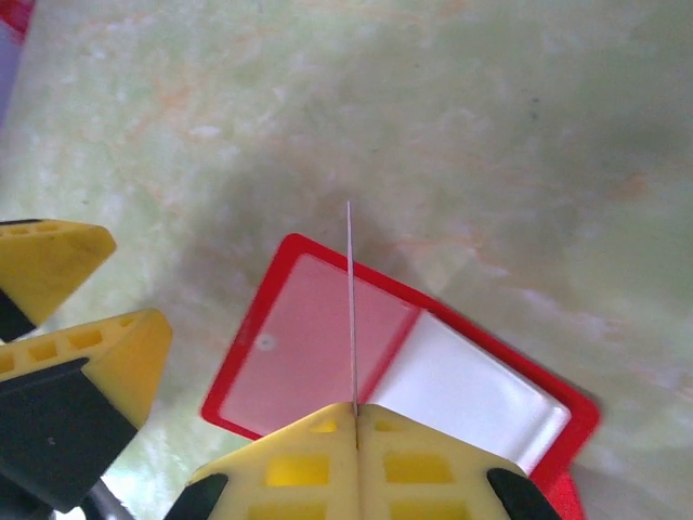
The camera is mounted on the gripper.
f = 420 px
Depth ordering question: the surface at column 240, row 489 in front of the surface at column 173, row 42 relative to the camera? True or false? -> True
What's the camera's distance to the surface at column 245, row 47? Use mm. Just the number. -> 276
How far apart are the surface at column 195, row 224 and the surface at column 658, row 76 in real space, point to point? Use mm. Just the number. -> 263
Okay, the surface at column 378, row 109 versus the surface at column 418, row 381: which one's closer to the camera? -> surface at column 418, row 381
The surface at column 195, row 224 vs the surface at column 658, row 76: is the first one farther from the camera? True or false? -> True
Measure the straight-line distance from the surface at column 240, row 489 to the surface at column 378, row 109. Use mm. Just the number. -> 203
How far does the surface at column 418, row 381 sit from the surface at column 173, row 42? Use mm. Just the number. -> 297
